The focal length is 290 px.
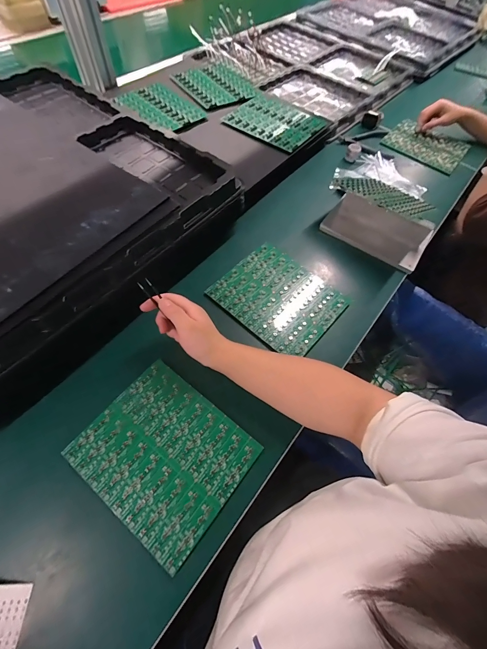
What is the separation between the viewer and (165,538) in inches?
13.00

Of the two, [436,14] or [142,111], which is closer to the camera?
[142,111]

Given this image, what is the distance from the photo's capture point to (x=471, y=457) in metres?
0.231

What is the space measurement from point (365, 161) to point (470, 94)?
70.7 centimetres

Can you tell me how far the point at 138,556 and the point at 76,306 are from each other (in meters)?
0.315

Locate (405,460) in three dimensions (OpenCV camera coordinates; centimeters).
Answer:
(15.8, 13.2, 28.2)

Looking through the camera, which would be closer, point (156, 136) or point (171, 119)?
point (156, 136)

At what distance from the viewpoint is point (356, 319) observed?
1.607ft

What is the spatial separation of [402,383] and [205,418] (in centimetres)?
65.6

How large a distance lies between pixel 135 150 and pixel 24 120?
0.661ft

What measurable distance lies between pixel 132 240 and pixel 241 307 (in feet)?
0.641

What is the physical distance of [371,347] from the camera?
2.877 feet

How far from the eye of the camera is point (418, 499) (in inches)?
10.15

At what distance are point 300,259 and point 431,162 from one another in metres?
0.471

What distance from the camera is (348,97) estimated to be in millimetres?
870

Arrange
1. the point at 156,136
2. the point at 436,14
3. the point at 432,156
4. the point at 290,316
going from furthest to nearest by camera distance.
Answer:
1. the point at 436,14
2. the point at 432,156
3. the point at 156,136
4. the point at 290,316

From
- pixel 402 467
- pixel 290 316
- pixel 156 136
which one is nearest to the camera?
pixel 402 467

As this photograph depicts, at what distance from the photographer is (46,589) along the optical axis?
31.1 cm

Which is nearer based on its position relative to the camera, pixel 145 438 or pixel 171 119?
pixel 145 438

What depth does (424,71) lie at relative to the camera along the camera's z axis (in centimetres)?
96.2

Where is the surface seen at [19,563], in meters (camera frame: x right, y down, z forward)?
(-0.245, 0.261, 0.315)

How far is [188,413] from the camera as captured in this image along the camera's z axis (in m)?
0.398

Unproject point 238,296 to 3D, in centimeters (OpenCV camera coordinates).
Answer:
(-0.8, -4.9, 49.9)
